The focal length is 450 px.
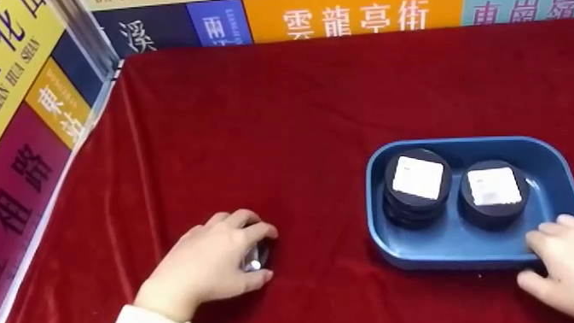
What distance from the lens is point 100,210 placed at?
68.7 centimetres

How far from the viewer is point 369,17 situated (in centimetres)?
79.8

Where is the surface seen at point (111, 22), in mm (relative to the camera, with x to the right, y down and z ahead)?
(-326, -261, 862)

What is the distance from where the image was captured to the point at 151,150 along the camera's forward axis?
734 millimetres

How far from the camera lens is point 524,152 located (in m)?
0.54

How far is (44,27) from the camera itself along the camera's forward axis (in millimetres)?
779

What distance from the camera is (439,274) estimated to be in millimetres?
536

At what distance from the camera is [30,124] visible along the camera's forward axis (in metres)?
0.75

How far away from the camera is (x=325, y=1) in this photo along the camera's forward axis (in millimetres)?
790

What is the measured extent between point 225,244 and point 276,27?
1.579 feet

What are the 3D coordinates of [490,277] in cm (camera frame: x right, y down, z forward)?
(24.3, 13.8, 52.4)

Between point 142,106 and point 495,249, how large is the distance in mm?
605

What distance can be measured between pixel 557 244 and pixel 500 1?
48.9 centimetres

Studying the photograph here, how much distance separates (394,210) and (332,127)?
18.3cm

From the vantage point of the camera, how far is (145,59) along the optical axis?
887mm

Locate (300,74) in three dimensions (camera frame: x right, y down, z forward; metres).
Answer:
(0.025, -0.153, 0.783)
